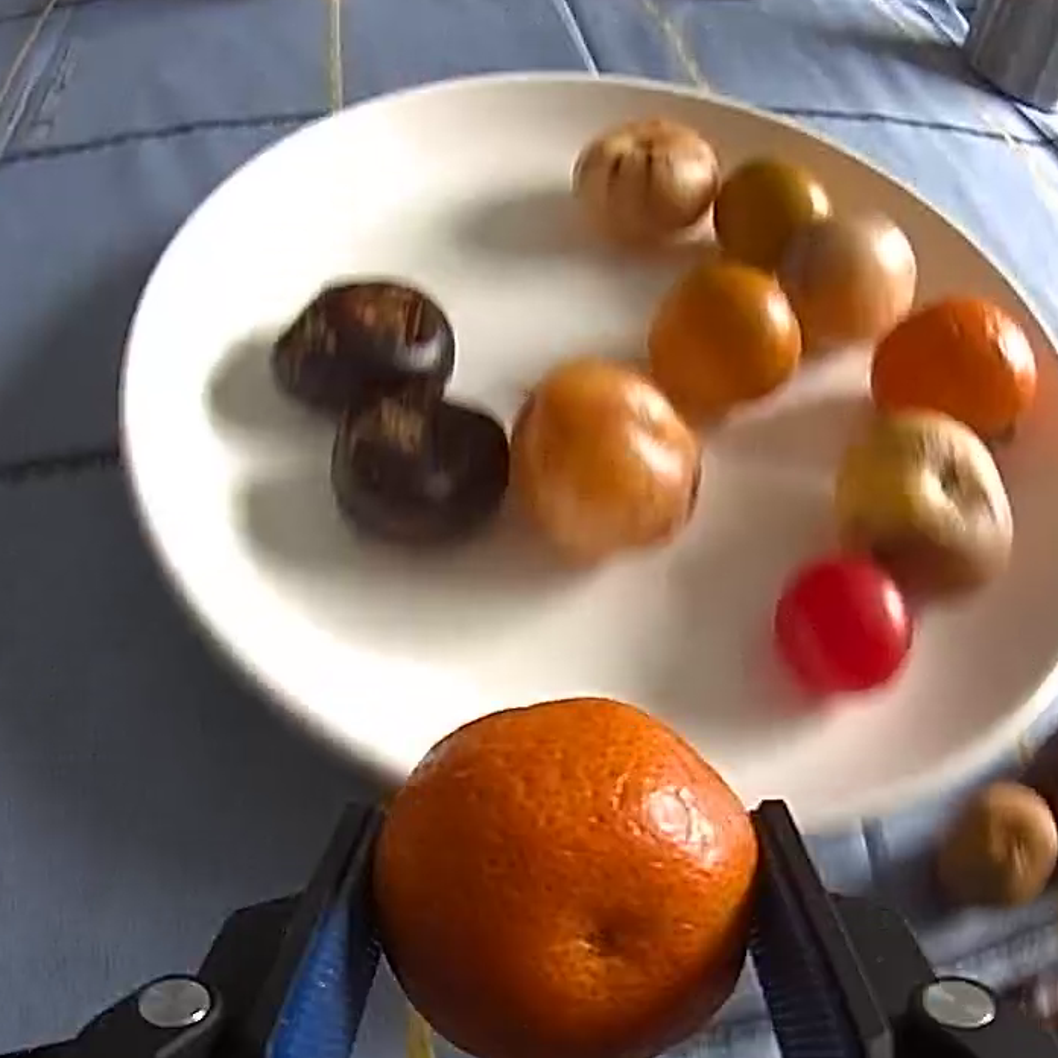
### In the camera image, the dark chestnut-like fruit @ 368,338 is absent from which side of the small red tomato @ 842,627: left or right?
Right.

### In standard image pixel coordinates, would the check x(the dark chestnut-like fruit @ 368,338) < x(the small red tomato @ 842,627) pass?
Yes.

